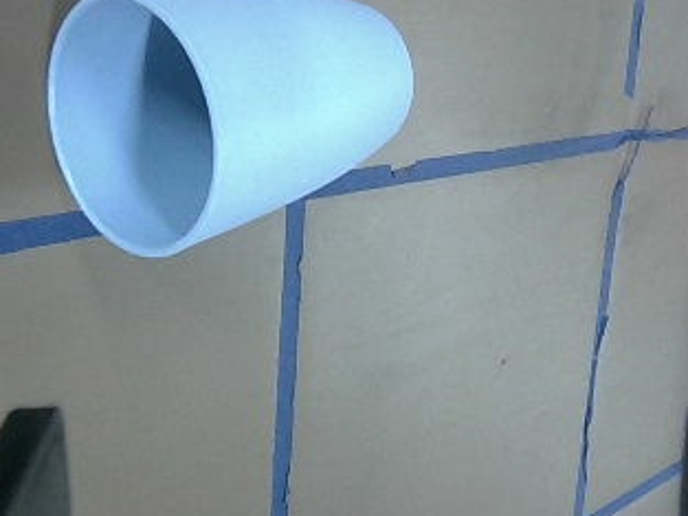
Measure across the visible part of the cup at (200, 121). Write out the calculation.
Real span ≈ 12.5 cm
Edges: (49, 121), (403, 121)
Span in pixels = 403 − 49 = 354 px
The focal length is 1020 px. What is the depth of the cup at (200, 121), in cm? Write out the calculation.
Distance = focal length × real span / span in pixels = 1020 × 12.5 / 354 = 36.0 cm
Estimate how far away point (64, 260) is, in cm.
33.7
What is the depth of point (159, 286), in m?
0.365
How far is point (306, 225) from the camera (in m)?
0.410
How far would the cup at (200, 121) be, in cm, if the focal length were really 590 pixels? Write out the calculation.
Distance = focal length × real span / span in pixels = 590 × 12.5 / 354 = 20.8 cm
